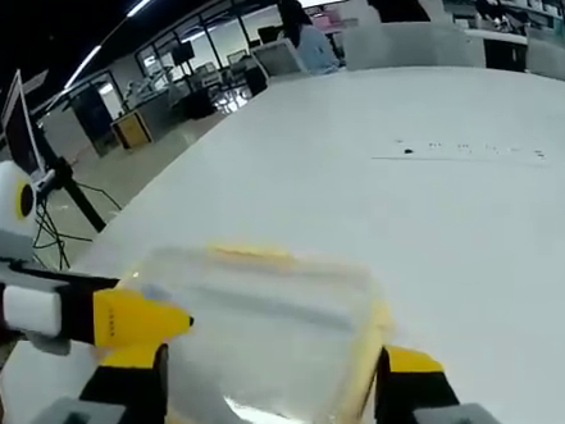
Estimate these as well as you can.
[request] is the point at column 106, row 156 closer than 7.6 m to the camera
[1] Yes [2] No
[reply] [1] Yes
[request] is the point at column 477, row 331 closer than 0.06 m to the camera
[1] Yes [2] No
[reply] [2] No
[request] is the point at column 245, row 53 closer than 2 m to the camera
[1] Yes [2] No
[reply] [2] No
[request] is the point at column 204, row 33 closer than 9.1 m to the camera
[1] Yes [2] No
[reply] [1] Yes
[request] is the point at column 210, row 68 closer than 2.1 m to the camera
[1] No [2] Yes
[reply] [1] No
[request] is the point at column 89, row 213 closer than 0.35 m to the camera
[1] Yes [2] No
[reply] [2] No
